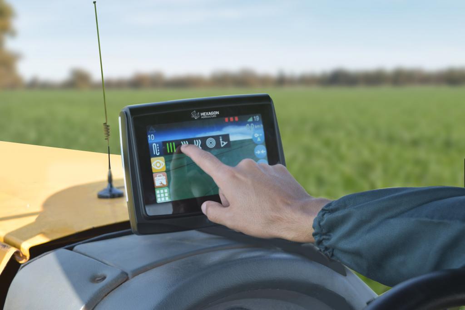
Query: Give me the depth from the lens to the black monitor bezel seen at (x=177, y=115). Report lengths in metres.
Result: Around 0.969 metres
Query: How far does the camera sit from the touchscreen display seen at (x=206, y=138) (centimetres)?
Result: Around 97.5 centimetres
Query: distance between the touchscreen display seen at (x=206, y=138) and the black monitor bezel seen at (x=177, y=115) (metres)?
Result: Around 0.046 metres
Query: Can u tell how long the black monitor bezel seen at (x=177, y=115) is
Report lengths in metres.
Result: Around 0.211 metres
